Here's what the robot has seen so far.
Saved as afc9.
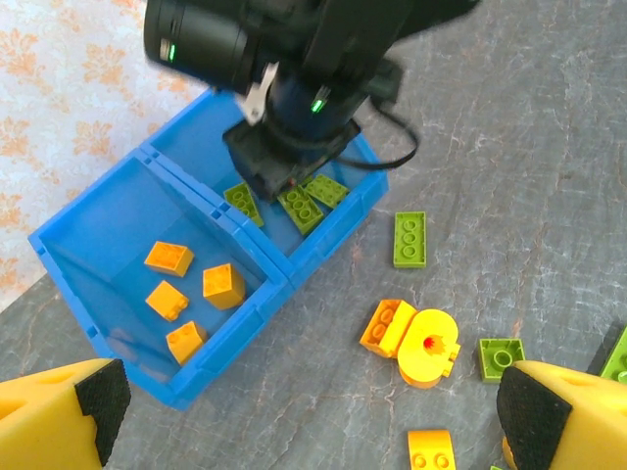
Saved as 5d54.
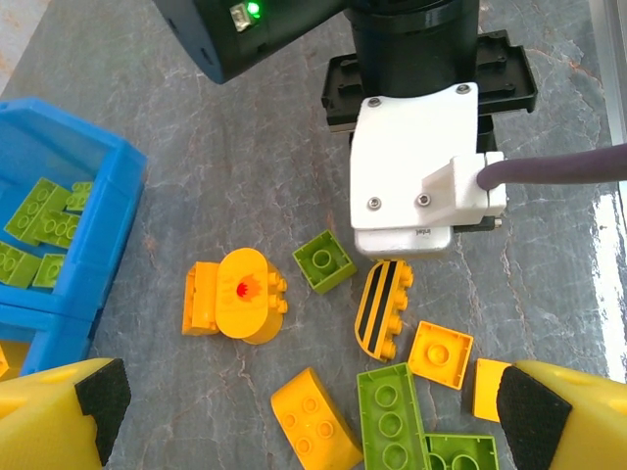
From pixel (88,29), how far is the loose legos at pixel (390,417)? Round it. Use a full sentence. The Euclidean distance from pixel (88,29) to the loose legos at pixel (390,417) measures 24 in.
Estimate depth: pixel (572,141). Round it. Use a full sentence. Relative to the camera, pixel (572,141) sits at a depth of 10 in.
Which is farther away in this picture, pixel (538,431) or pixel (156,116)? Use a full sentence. Comparing how far pixel (538,431) and pixel (156,116) are from the camera, the farther is pixel (156,116).
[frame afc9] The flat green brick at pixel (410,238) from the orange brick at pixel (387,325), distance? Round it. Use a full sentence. The 3D distance between the flat green brick at pixel (410,238) and the orange brick at pixel (387,325) comes to 4 in.
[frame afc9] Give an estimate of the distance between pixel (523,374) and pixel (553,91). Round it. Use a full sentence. The straight-line distance between pixel (523,374) and pixel (553,91) is 20 in.
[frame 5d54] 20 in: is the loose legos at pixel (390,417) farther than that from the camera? No.
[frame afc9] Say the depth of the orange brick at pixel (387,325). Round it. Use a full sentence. The orange brick at pixel (387,325) appears at a camera distance of 14 in.
